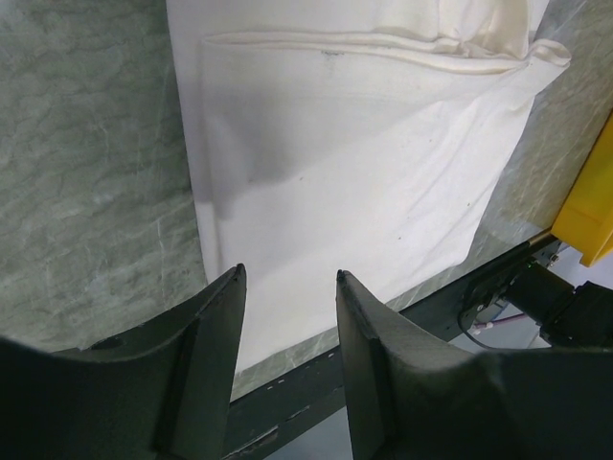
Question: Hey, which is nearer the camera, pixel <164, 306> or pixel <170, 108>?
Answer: pixel <170, 108>

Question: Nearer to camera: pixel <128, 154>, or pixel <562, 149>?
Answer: pixel <128, 154>

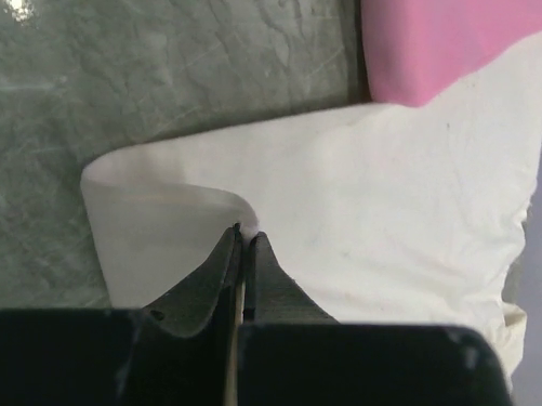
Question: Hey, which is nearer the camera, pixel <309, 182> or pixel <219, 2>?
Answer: pixel <219, 2>

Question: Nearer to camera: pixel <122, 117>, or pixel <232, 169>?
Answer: pixel <122, 117>

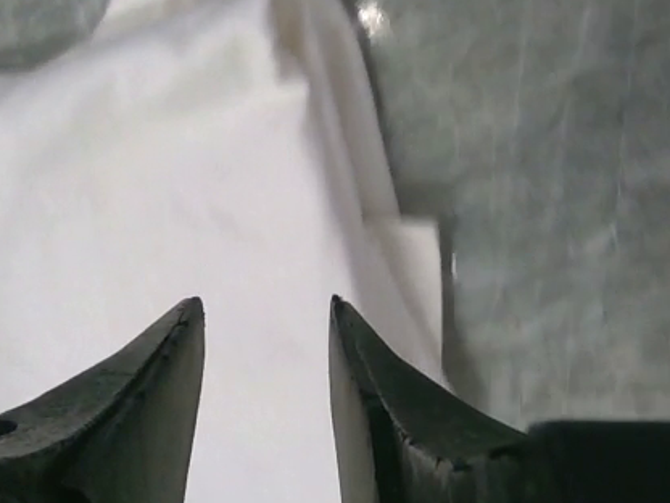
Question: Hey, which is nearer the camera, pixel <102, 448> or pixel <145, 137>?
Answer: pixel <102, 448>

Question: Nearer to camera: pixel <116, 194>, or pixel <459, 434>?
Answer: pixel <459, 434>

